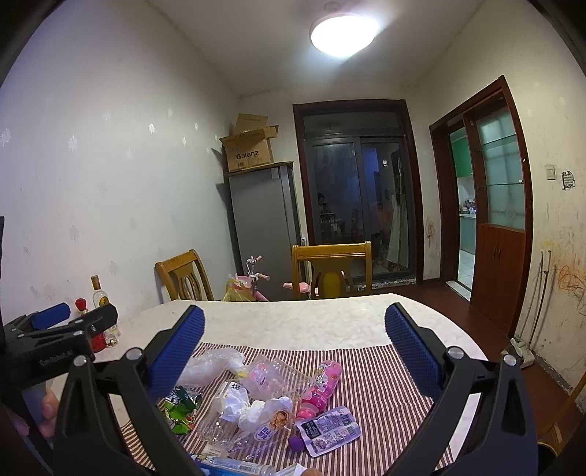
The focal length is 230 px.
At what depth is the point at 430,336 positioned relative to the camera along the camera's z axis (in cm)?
8.3

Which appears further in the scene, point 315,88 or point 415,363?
point 315,88

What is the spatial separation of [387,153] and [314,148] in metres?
0.985

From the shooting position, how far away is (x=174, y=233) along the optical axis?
4.217ft

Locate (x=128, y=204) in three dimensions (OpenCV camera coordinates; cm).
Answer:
(-84.7, -18.9, 88.3)

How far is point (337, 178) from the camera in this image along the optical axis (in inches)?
108.39

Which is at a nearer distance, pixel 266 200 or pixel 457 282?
pixel 266 200

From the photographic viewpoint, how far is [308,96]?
245.4cm

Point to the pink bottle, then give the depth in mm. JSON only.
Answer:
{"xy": [322, 385], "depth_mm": 376}

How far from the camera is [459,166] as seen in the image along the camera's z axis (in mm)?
2229

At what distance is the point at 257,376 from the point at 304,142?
2716mm

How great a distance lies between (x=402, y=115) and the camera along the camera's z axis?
2.378 meters

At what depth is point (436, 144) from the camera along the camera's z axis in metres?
2.315

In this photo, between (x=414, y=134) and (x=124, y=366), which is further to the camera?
(x=414, y=134)

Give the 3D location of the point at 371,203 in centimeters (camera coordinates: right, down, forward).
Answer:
(97.9, -50.9, 281.6)

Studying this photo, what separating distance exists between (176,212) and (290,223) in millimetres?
1017

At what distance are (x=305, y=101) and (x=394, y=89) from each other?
4.040 feet

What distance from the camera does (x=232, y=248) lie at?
2170 millimetres
